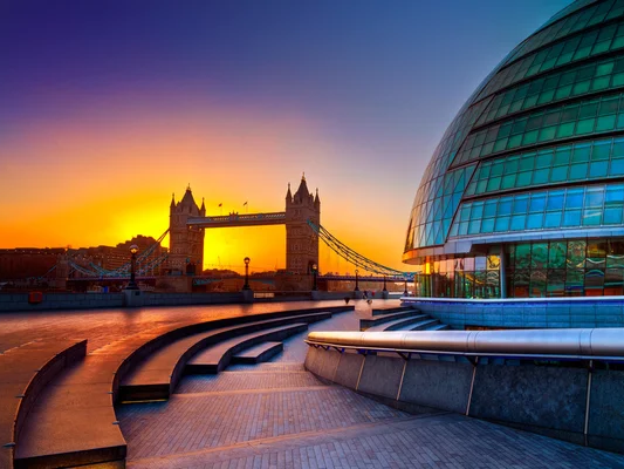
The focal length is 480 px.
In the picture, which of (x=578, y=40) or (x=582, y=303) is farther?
(x=578, y=40)

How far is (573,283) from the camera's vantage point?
22763mm

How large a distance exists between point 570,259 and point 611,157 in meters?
5.02

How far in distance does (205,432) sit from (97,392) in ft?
6.08

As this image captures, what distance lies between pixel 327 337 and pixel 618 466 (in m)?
7.32

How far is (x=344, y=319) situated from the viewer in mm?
28065

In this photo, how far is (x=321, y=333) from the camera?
42.6 ft

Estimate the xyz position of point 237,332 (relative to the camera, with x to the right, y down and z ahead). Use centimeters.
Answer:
(-292, 381, 1863)

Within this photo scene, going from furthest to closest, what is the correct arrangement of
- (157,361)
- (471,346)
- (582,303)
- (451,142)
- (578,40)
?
(451,142) → (578,40) → (582,303) → (157,361) → (471,346)

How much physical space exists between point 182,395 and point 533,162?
21943 mm

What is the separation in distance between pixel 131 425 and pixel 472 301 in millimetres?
22744

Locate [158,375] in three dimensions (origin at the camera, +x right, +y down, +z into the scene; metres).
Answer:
(-3.22, 2.97, 10.03)

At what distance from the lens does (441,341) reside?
8302mm

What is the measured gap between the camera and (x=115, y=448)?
5.51 m

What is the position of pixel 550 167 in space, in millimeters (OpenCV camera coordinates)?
(11967, -3372, 24243)

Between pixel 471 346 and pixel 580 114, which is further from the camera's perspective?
pixel 580 114

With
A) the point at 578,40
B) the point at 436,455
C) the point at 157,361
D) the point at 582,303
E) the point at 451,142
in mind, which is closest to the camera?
the point at 436,455

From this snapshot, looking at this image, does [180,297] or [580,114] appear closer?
[580,114]

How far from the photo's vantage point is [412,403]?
28.8 feet

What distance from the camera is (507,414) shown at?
7412mm

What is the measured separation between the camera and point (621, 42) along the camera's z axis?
979 inches

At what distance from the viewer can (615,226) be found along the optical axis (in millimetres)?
21327

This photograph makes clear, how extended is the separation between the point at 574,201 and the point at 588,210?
0.81 meters
